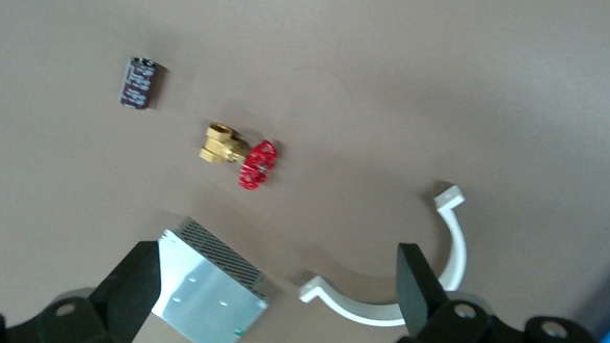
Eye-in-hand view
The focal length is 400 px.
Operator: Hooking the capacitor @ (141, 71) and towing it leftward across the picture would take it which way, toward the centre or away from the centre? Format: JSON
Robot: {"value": "away from the centre"}
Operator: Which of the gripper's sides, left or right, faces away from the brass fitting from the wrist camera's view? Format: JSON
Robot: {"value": "right"}
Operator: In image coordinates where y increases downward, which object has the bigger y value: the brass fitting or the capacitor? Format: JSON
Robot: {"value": "the brass fitting"}
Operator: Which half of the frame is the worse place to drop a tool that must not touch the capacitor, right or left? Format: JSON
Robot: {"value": "left"}
